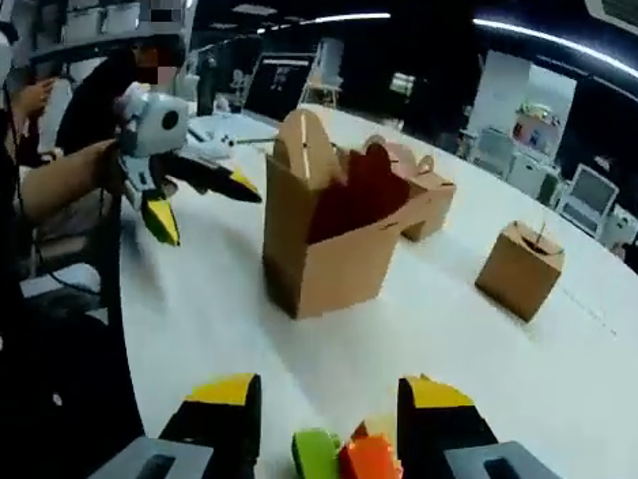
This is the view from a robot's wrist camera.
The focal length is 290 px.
1. Range to the open brown paper box at (331, 242) in centimeters? Roughly is fine.
22 centimeters
2. For this image, determine the depth of pixel (138, 291). [centimeters] Roughly is fine.
25 centimeters
3. Please verify whether the lens is less than 15 centimeters from pixel (280, 301). True or false?
false
